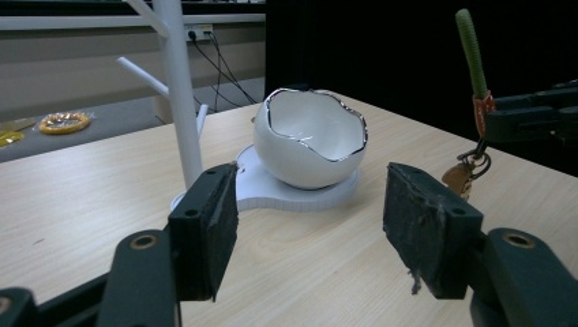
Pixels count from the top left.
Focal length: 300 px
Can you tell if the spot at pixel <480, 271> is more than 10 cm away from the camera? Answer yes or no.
No.

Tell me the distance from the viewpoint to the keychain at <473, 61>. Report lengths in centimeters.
22.4 cm from the camera.

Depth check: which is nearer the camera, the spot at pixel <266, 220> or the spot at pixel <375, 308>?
It's the spot at pixel <375, 308>.

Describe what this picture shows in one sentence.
Two dark gripper fingers point toward a white bowl with a wavy silver rim on a pale stand with a branching post, while another dark gripper on the right is by a keychain with a green cord.

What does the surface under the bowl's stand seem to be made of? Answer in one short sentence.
It seems to be made of light wood or a wood-look laminate.

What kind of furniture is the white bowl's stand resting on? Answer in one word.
Table

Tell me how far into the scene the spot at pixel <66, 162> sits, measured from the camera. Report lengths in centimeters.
Roughly 40.8 cm.

